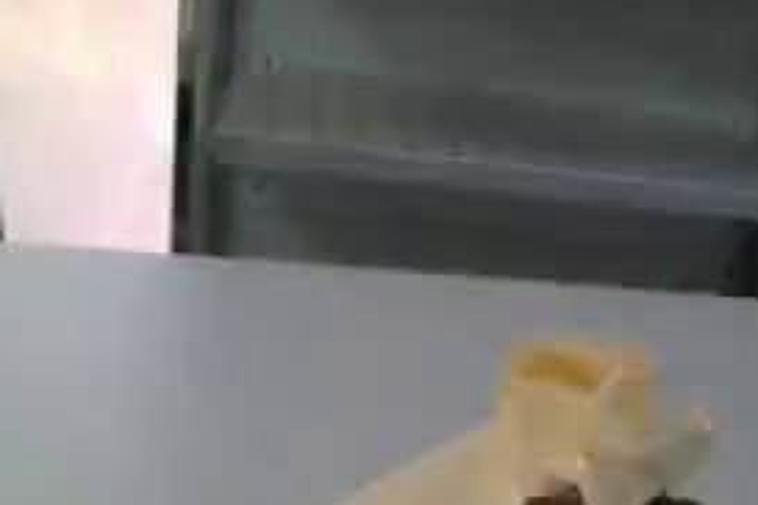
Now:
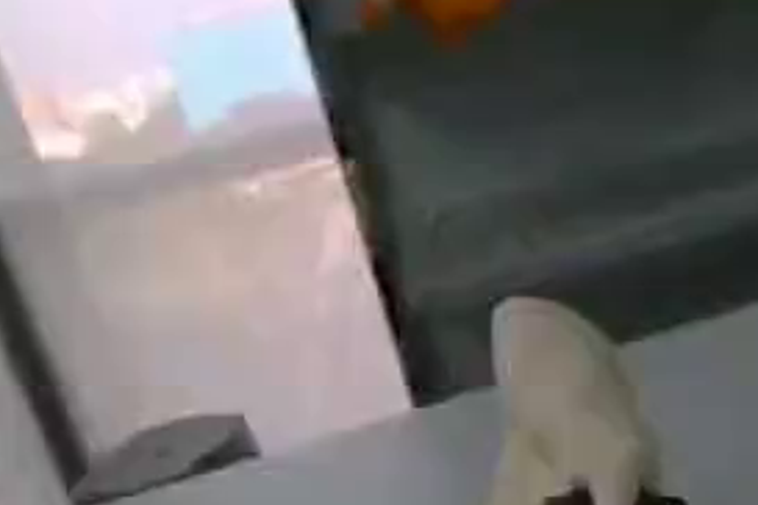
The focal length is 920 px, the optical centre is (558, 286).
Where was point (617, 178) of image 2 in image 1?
[478, 108]
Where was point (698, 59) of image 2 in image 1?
[604, 27]
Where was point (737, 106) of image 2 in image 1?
[622, 89]
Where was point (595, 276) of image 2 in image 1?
[412, 190]
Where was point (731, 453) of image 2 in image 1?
[415, 417]
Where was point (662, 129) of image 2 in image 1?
[543, 79]
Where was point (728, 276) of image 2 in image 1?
[549, 246]
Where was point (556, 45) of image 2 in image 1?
out of view
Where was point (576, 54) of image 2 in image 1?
out of view
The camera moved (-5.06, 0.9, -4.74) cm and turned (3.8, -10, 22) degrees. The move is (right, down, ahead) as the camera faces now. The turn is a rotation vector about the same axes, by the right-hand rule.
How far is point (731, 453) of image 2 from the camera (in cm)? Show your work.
Match in image 1: (415, 417)
Lens distortion: small
With the camera's turn undone = (415, 417) rotated by (-3.8, 10, -22) degrees = (643, 491)
Parallax in x = 643 − 731 = -88 px
Pixels from centre = 643 − 558 = 85 px
Depth = (focal length × move right − pixels from centre × move ahead) ÷ parallax = (920 × (-5.06) − 85 × (-4.74)) ÷ (-88) = (-4655.2 − (-402.9)) ÷ (-88) = -4252.3 ÷ (-88) = 48.3 cm
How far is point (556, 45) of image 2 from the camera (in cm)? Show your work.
Match in image 1: out of view, so can't triangulate
Depth ≈ 147.3 cm
